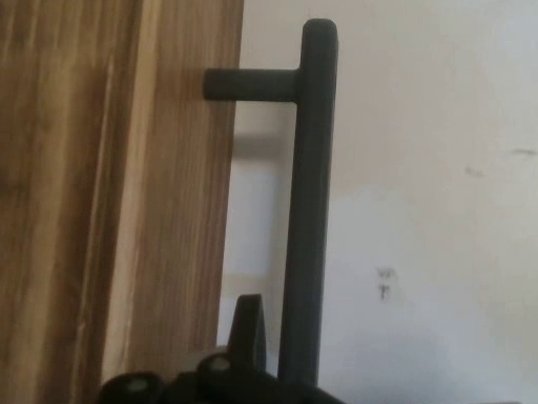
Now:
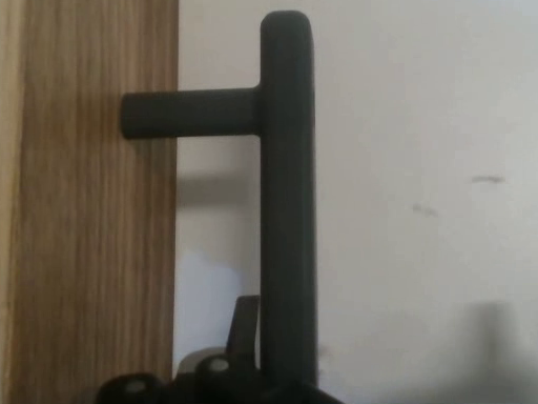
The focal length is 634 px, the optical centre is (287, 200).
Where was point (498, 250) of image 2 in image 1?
[529, 205]
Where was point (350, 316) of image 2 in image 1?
[410, 246]
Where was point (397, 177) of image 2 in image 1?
[455, 144]
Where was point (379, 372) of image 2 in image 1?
[430, 290]
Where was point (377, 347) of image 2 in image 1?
[430, 271]
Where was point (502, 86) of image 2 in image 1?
out of view
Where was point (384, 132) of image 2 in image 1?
[447, 109]
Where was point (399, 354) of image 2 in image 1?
[446, 277]
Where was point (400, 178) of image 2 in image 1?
[457, 145]
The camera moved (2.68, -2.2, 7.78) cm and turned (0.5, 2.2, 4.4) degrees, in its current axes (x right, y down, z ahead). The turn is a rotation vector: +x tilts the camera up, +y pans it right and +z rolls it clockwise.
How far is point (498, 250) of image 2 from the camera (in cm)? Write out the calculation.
In image 1: (529, 205)
Lens distortion: small
Corrected for the turn = (529, 205) rotated by (-0.5, -2.2, -4.4) degrees = (501, 193)
Shift in y = 193 − 250 = -57 px
Pixels from centre = 193 − 200 = -7 px
Depth = (focal length × move down − pixels from centre × move ahead) ÷ shift = (634 × (-2.2) − (-7) × 7.78) ÷ (-57) = (-1394.8 − (-54.46)) ÷ (-57) = -1340.34 ÷ (-57) = 23.5 cm
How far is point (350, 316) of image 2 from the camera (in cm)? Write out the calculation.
In image 1: (410, 246)
Lens distortion: small
Corrected for the turn = (410, 246) rotated by (-0.5, -2.2, -4.4) degrees = (388, 243)
Shift in y = 243 − 316 = -73 px
Pixels from centre = 243 − 200 = 43 px
Depth = (focal length × move down − pixels from centre × move ahead) ÷ shift = (634 × (-2.2) − 43 × 7.78) ÷ (-73) = (-1394.8 − 334.54) ÷ (-73) = -1729.34 ÷ (-73) = 23.7 cm
